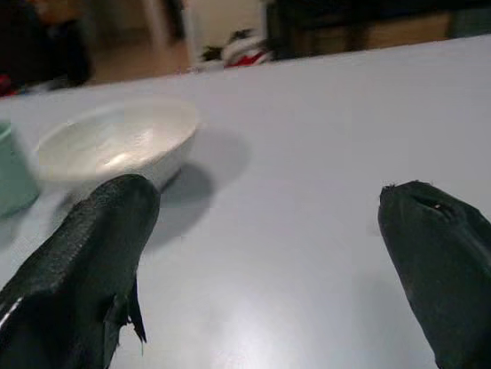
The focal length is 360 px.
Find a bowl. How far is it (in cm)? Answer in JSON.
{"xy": [118, 144], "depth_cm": 39.6}
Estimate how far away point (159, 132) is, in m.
0.396
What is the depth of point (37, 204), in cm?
35.6
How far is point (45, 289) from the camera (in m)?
0.057
